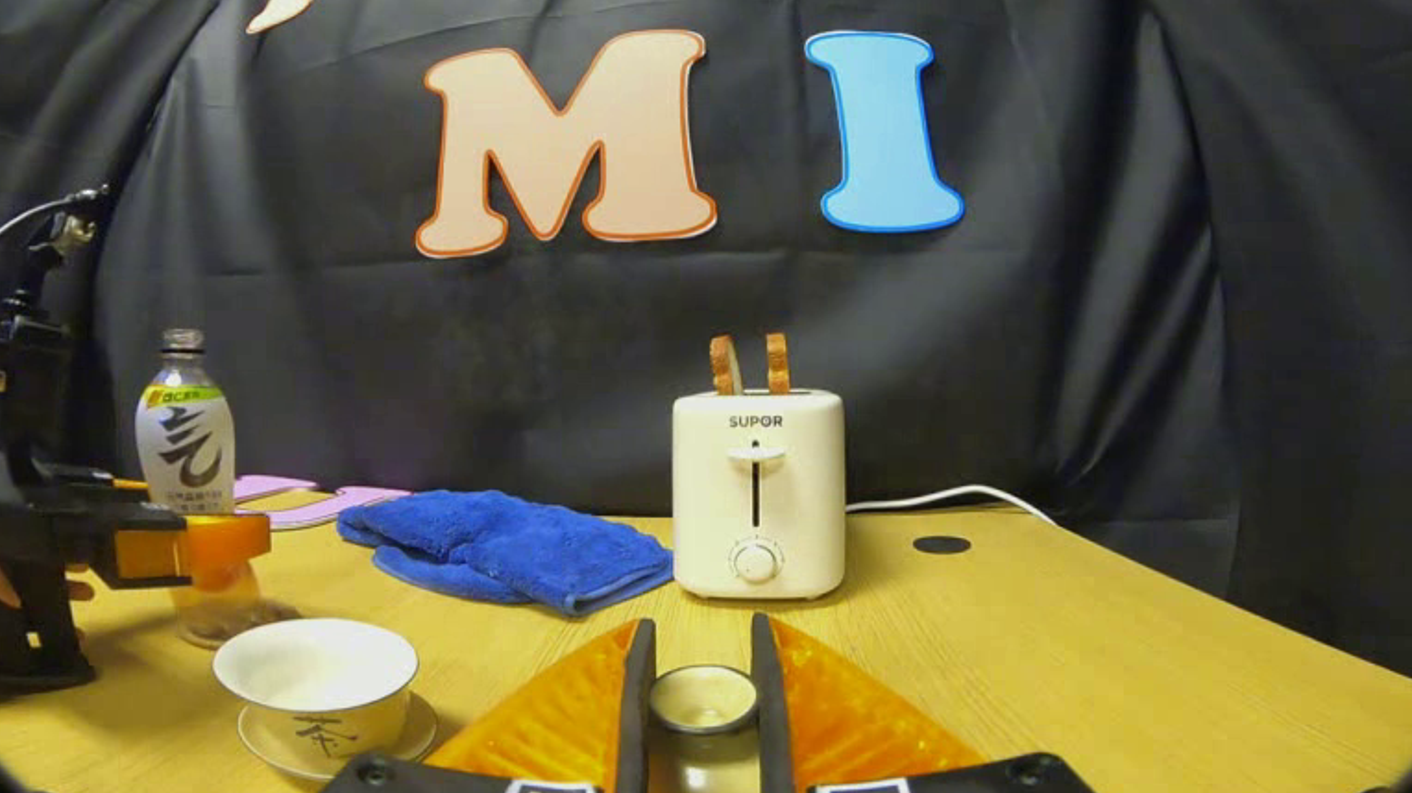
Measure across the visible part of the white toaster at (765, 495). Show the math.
Physical size ≈ 13.2 cm
Edge pixels: (673, 495), (843, 495)
Apparent size = 843 − 673 = 170 px
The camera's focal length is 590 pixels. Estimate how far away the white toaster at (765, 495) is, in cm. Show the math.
Depth = focal length × physical size / apparent size = 590 × 13.2 / 170 = 45.8 cm
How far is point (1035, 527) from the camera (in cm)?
57.8
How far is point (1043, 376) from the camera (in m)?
0.69
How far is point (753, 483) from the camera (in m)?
0.43
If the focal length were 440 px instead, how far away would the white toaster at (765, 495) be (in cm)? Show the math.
Depth = focal length × physical size / apparent size = 440 × 13.2 / 170 = 34.2 cm
